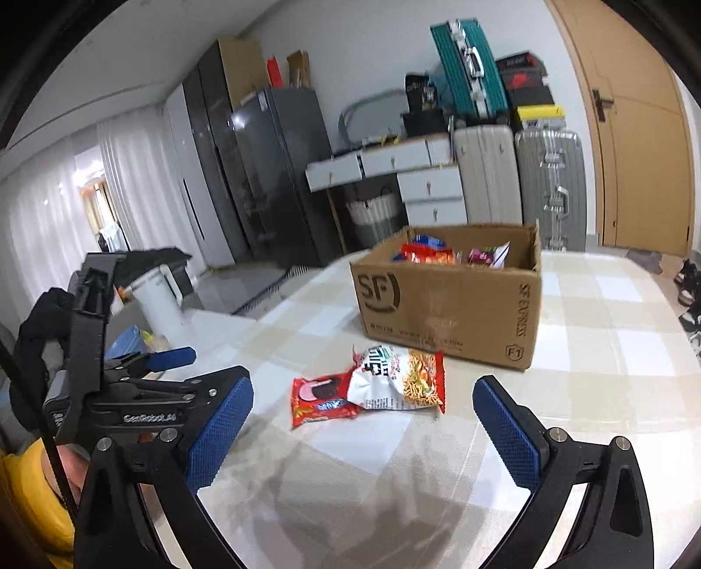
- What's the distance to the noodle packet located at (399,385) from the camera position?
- approximately 23.8 centimetres
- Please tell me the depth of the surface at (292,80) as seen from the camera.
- approximately 178.3 centimetres
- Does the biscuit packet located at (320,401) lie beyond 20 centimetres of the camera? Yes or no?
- yes
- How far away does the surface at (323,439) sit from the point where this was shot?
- approximately 24.9 centimetres
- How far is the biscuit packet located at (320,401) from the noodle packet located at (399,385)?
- approximately 8.4 centimetres
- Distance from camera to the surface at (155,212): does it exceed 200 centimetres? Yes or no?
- yes
